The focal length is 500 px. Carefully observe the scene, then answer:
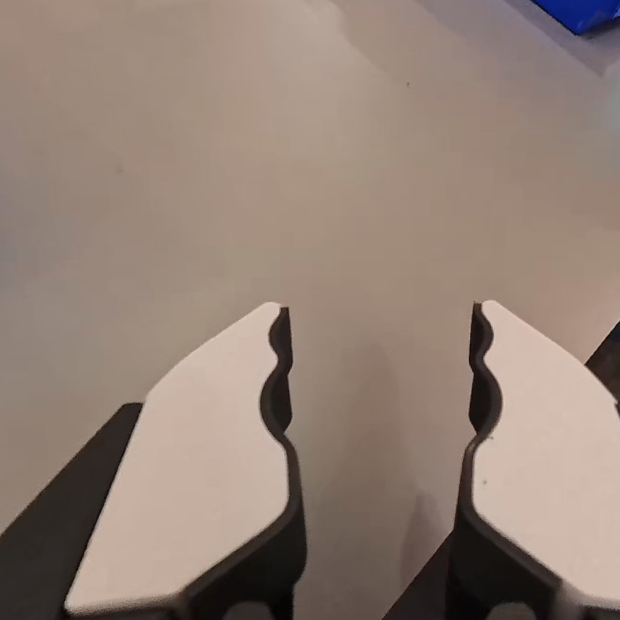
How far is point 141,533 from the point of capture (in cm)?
7.1

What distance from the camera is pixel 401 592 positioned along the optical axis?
15.5 cm

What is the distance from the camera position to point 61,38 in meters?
0.274

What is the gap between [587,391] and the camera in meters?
0.086

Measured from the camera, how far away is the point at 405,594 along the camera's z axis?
157 millimetres

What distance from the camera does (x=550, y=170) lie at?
29.5 cm

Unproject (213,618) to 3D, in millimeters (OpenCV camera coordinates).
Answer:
(-12, 40, 65)

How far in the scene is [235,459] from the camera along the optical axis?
81mm

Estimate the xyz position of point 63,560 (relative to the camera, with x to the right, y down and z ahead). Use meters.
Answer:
(-0.031, 0.033, 0.069)

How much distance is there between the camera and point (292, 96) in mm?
285

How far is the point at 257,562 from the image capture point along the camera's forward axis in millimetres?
67
